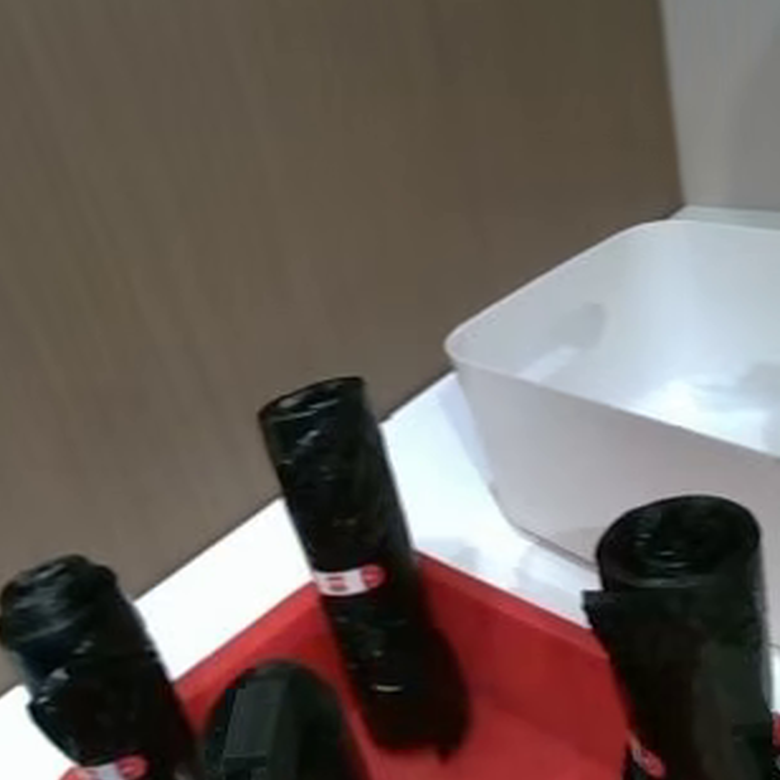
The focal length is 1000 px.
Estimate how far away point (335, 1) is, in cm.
62.0
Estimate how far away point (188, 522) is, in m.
0.604
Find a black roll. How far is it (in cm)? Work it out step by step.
Position in the image: (322, 434)
Edges: (306, 389), (428, 746)
Span in pixels = √((428 − 306)² + (746 − 389)²) = 377 px
Actual span ≈ 15.7 cm
Distance from the camera = focal length × actual span / span in pixels = 1000 × 15.7 / 377 = 41.6 cm
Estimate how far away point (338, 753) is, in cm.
25.1
